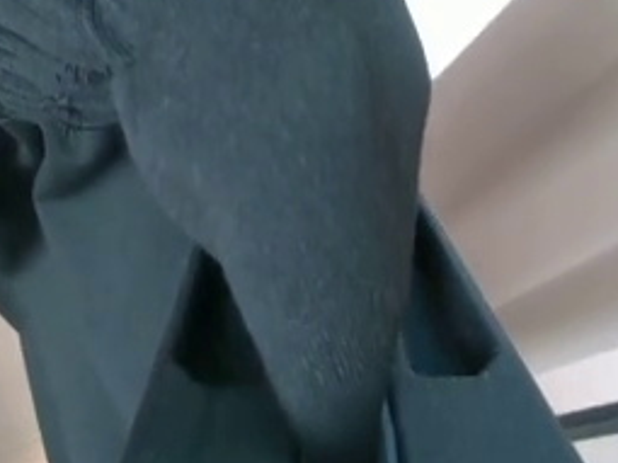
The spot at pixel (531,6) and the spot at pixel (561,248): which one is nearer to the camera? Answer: The spot at pixel (531,6)
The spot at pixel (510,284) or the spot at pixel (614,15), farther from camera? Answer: The spot at pixel (510,284)
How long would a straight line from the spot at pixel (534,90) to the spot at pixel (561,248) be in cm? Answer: Approximately 20.1 centimetres
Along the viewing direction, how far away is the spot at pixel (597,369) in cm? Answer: Approximately 91.7 centimetres
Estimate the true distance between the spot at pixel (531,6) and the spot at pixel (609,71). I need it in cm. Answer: Approximately 11.5 centimetres
